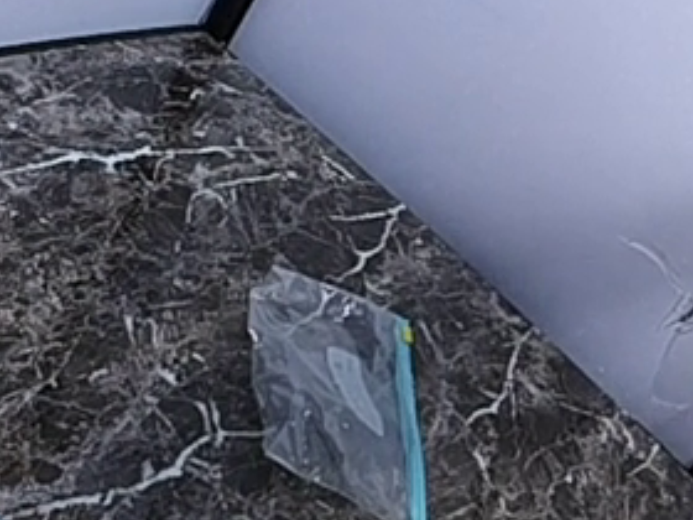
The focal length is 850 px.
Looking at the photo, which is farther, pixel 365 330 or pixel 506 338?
pixel 506 338

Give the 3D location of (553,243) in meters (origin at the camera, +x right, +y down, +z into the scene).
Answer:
(0.212, -0.018, 0.855)

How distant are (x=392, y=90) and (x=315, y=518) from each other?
534mm

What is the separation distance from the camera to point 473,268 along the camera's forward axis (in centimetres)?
82.2

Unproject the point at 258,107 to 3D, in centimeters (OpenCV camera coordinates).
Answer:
(-8.7, -15.1, 83.2)

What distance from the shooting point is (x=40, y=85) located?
66.4 cm

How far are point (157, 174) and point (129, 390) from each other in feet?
0.737

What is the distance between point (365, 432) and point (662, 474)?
359 mm

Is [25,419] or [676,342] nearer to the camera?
[25,419]

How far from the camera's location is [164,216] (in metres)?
0.625

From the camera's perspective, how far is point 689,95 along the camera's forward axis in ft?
2.453

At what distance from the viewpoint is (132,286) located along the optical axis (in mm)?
552

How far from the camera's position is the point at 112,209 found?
599mm

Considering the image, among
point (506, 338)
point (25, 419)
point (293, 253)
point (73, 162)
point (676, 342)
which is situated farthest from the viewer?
point (676, 342)

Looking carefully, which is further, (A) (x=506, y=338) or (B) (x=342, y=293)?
(A) (x=506, y=338)

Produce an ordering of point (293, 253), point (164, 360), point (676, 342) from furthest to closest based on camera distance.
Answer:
point (676, 342), point (293, 253), point (164, 360)

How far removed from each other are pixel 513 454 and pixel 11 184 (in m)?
0.423

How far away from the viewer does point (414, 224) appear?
2.714 ft

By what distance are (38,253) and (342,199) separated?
1.085ft

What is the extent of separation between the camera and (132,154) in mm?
661

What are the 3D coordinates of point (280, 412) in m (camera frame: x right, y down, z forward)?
(-0.040, 0.093, 0.513)

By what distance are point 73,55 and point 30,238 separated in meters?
0.257

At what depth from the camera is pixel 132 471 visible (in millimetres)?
445
